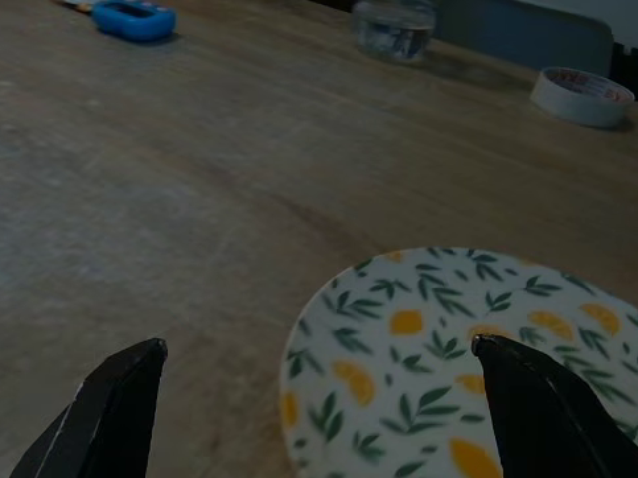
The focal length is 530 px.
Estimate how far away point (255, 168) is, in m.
0.330
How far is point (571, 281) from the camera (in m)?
0.266
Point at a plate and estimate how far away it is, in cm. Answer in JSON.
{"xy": [386, 421], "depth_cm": 19.0}
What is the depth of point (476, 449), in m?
0.186
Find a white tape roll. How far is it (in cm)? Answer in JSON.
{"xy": [583, 98], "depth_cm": 46.8}
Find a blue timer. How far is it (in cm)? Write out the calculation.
Position in the image: (131, 19)
Edges: (91, 13), (175, 25)
Size in the image = √((175 − 91)² + (25 − 13)²) = 85 px
Real size ≈ 7.5 cm
Depth = focal length × real size / size in the image = 530 × 7.5 / 85 = 46.8 cm
